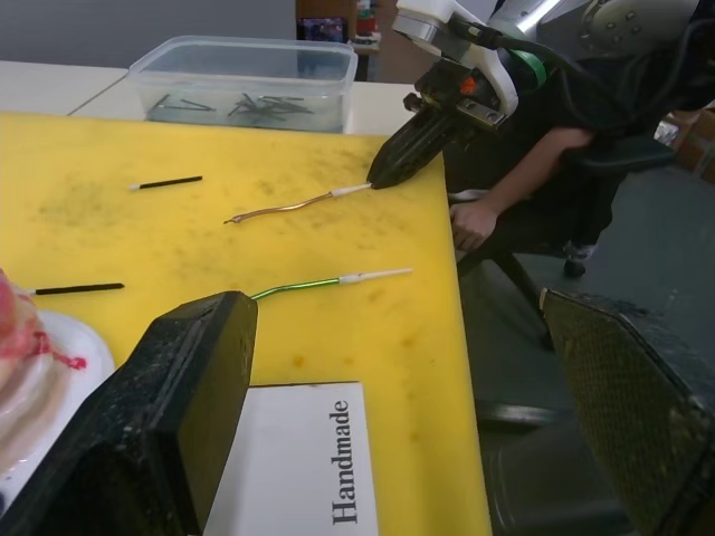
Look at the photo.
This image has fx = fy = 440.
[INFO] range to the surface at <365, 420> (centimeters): 18.3
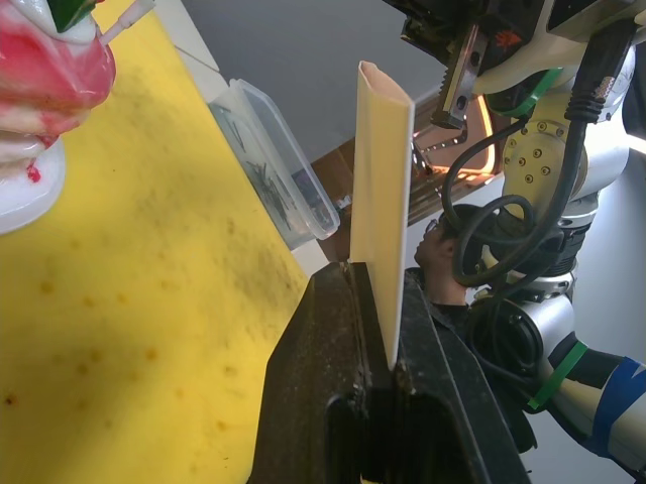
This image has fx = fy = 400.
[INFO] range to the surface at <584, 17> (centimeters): 15.3
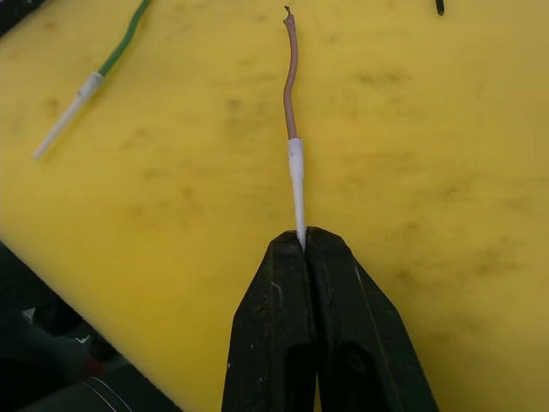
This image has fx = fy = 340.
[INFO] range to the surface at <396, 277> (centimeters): 9.9
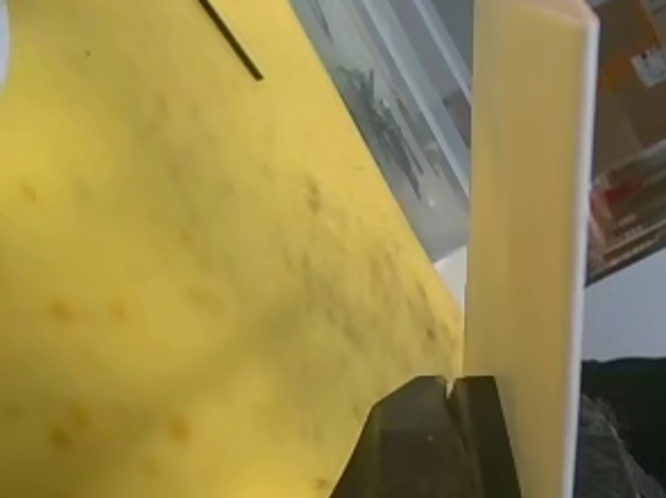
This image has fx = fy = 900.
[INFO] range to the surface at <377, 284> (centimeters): 35.9
